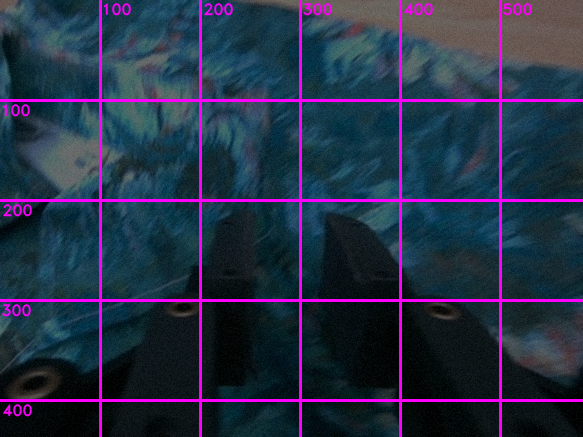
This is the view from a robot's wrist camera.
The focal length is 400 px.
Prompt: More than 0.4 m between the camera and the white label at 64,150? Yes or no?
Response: No

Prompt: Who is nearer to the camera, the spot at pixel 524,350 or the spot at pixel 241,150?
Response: The spot at pixel 524,350

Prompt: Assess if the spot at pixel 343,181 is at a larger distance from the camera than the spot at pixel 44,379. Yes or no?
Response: Yes

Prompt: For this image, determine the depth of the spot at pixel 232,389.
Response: 0.094 m

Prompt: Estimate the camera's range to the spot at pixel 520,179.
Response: 0.148 m

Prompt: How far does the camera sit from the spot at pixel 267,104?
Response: 0.175 m

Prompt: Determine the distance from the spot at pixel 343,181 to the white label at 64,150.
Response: 0.130 m

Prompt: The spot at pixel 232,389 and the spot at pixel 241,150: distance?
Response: 0.095 m

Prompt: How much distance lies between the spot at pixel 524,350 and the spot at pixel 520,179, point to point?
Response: 0.063 m

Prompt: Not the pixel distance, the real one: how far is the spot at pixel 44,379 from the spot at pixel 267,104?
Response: 0.143 m

